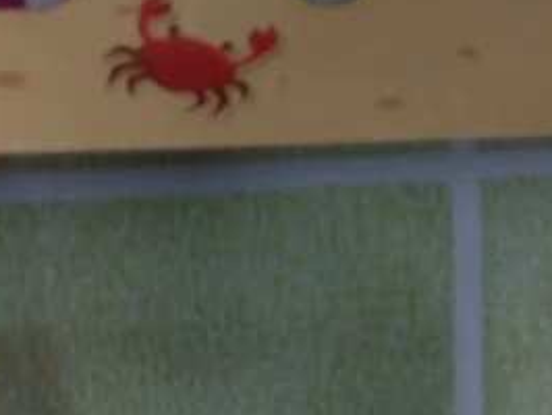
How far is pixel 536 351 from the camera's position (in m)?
0.125

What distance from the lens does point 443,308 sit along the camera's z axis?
124mm

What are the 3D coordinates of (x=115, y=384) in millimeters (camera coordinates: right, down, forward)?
(-16, 18, 125)

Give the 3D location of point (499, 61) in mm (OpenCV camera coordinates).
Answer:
(21, -13, 116)

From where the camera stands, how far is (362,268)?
12.4 cm

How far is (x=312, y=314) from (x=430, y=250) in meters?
0.013

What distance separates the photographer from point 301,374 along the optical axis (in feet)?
0.411

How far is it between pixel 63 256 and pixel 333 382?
0.096 ft

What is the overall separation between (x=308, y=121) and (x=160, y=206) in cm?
1.7

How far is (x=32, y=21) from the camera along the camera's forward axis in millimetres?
116

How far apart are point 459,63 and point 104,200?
0.036 meters

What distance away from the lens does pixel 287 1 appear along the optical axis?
0.379ft

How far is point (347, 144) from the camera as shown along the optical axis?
0.400ft

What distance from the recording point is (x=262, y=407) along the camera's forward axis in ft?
0.412

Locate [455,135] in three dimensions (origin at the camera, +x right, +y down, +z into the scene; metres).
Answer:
(0.017, -0.007, 0.117)

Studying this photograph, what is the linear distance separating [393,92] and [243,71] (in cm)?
1.4

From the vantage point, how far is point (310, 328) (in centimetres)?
12.5

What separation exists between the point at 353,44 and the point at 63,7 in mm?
27
